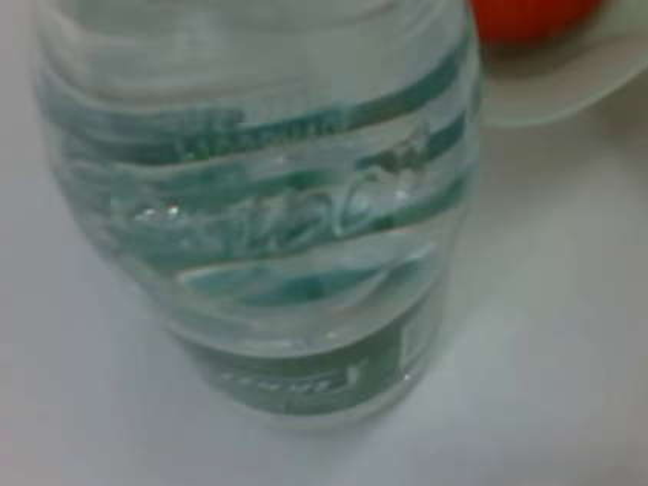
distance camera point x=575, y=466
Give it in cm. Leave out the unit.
20.9
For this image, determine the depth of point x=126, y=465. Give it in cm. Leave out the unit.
21.4
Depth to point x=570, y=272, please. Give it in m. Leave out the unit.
0.226
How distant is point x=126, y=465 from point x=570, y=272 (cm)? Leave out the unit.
11.4
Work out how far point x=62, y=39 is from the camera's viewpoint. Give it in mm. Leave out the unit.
253
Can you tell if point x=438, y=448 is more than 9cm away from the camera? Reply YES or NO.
YES
